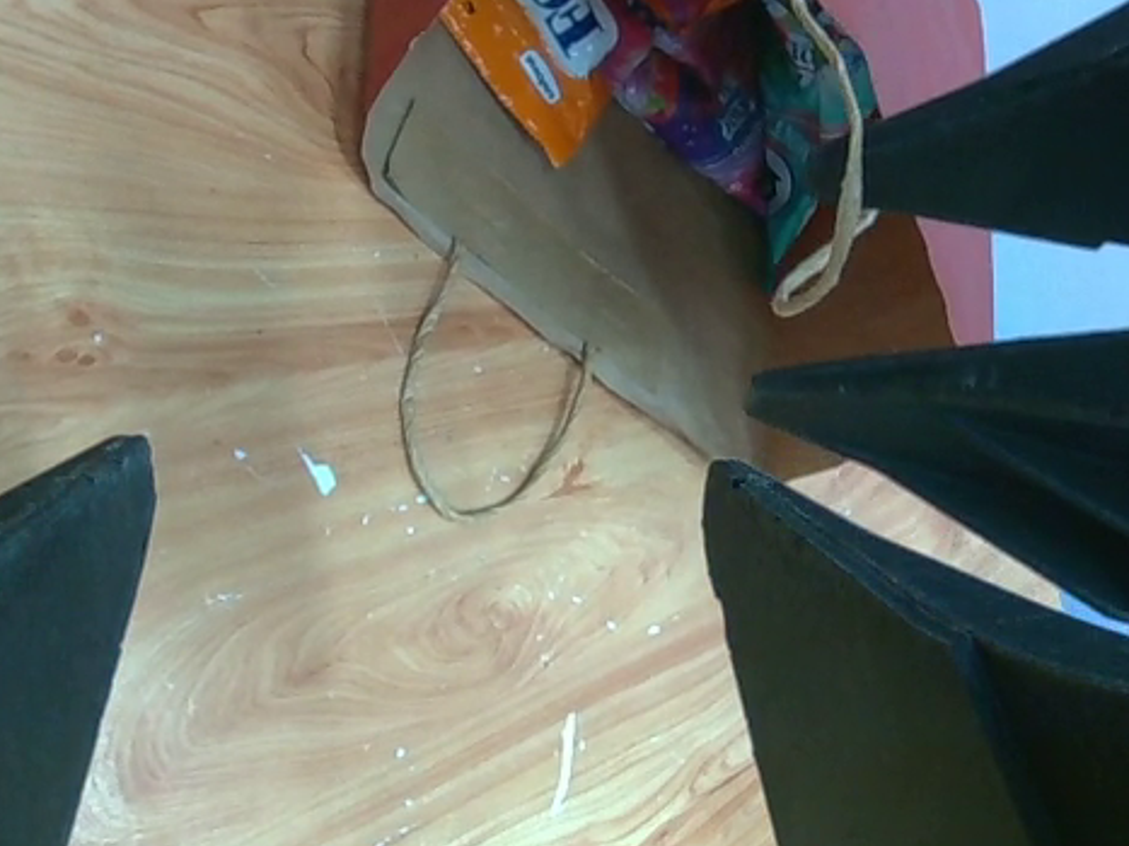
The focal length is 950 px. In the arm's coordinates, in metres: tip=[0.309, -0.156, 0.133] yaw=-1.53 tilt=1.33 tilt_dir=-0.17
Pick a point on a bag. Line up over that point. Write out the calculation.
Bag: at (620, 255)
Where the gripper would land: (111, 554)
Offset right in the picture ≈ 0.204 m
Offset up in the picture ≈ 0.153 m
Picture right, in the arm's axes = (cos(yaw), sin(yaw)) = (cos(-1.53), sin(-1.53)) = (0.041, -0.999)
Picture up, in the arm's axes = (-sin(yaw), cos(yaw)) = (0.999, 0.041)
Move = offset right × picture right + offset up × picture up = 0.204 × (0.041, -0.999) + 0.153 × (0.999, 0.041) = (0.161, -0.198) m
Goal = tip + move = (0.309, -0.156) + (0.161, -0.198) = (0.470, -0.354) m
Length of the move = √(0.161² + (-0.198)²) = 0.255 m
Lined up before the move (within 0.02 m)? 0.255 ≥ 0.02, so no
